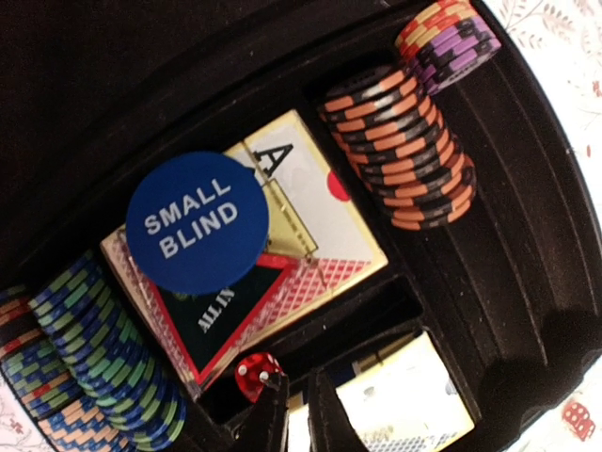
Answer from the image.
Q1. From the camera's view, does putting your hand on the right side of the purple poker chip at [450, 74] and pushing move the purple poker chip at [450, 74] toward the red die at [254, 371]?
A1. yes

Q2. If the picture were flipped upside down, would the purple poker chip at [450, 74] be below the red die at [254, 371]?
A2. yes

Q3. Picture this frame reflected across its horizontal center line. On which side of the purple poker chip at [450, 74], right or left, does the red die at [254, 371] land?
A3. left

